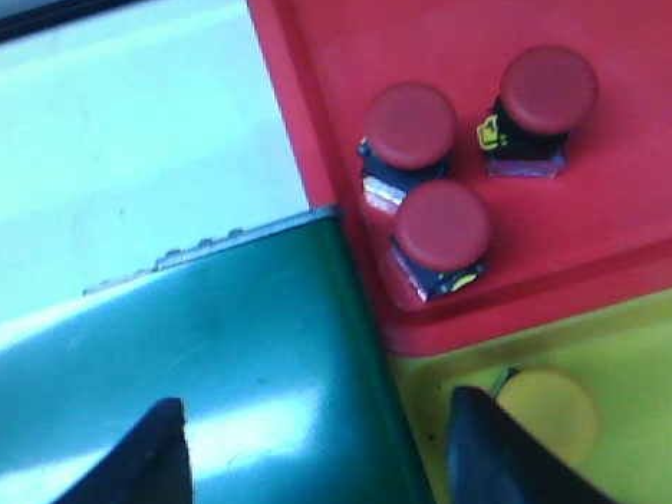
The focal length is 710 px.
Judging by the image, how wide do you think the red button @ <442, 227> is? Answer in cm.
3.7 cm
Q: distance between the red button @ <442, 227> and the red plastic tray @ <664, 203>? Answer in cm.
14.0 cm
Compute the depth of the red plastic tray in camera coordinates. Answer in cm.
34.7 cm
